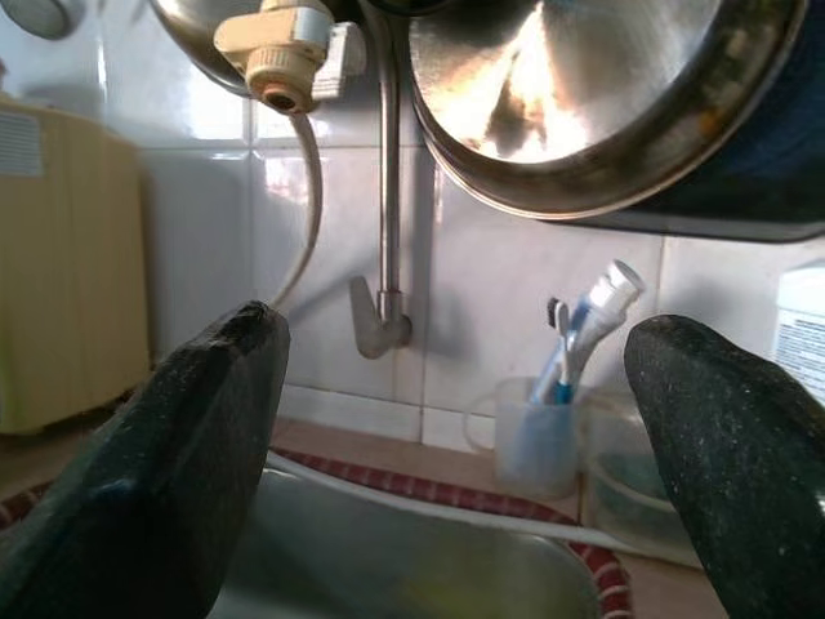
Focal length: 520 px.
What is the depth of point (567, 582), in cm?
33.8
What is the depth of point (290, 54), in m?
0.260
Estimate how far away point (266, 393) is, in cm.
8.7
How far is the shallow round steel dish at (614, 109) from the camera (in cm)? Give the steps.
True size ~ 22.4 cm
Edges: (417, 109), (752, 109)
Size in the image = 752 - 417 = 335 px
Distance from the camera = focal length * true size / size in the image = 520 * 22.4 / 335 = 34.8 cm
